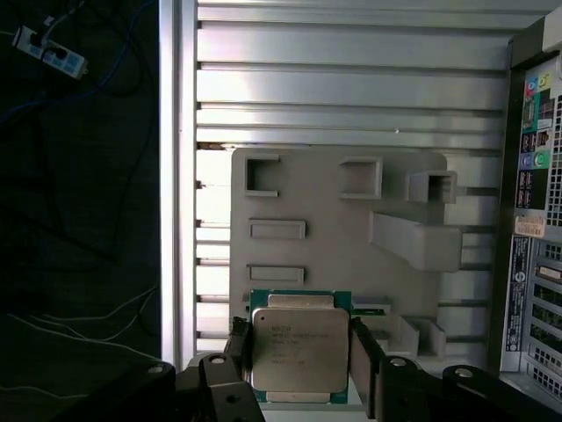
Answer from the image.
What's the depth to the spot at (557, 283)? A rough figure will do.
roughly 12 inches

what is distance of the spot at (503, 141) to the camera
A rough figure will do.
roughly 13 inches

Looking at this photo, is the spot at (90, 273) or the spot at (304, 378) farther from where the picture was taken?
the spot at (90, 273)

Who is nearer to the camera, the spot at (385, 409) or the spot at (426, 320)?
the spot at (385, 409)

